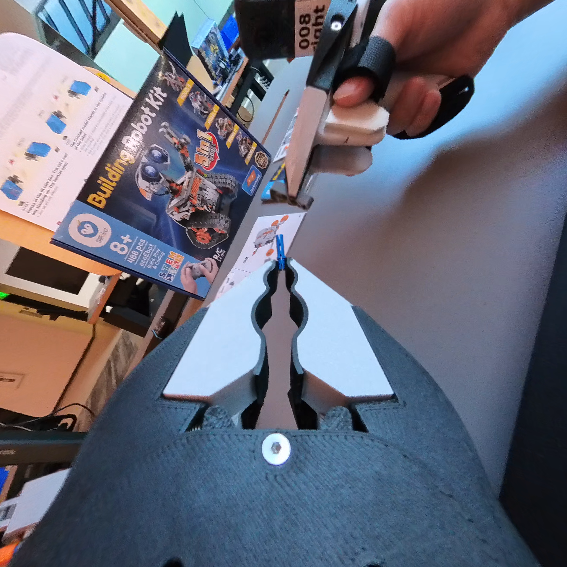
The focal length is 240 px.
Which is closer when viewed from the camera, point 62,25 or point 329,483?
point 329,483

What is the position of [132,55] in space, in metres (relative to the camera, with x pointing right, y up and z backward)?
(-2.058, 3.102, -3.234)

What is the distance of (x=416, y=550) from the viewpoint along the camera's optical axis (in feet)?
0.125

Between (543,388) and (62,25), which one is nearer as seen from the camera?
(543,388)

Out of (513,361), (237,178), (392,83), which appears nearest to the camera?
(513,361)

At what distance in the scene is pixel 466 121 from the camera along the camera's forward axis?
0.673 ft

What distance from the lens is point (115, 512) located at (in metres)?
0.042

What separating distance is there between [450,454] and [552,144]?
0.213m

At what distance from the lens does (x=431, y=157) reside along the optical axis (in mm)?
216

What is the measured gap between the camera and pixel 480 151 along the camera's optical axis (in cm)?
18.6

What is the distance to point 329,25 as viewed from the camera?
14.2cm

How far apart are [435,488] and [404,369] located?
0.099 feet

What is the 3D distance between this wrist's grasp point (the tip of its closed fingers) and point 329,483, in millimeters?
120

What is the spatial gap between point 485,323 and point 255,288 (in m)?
0.139

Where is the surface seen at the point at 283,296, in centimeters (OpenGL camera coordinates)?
(0.0, -1.5, -28.5)

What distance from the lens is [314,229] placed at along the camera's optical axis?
0.968 feet

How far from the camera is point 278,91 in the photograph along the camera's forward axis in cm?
65.6

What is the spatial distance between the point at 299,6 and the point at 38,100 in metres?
0.477

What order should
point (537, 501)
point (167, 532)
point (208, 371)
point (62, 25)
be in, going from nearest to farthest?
point (167, 532)
point (208, 371)
point (537, 501)
point (62, 25)

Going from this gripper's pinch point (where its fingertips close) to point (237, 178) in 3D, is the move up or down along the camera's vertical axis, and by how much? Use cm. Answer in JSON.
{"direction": "up", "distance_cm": 18.2}

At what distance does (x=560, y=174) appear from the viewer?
0.475ft

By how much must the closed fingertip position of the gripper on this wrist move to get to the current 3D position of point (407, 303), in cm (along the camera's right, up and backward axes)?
(9.4, -2.9, -2.6)

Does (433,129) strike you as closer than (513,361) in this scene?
No

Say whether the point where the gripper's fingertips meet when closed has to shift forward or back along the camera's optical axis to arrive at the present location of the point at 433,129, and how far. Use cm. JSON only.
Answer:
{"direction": "forward", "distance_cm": 3.6}

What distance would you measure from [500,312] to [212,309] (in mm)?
161

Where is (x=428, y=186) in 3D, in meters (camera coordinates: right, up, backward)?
(0.126, 0.084, -0.206)

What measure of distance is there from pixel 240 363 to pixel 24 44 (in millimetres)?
679
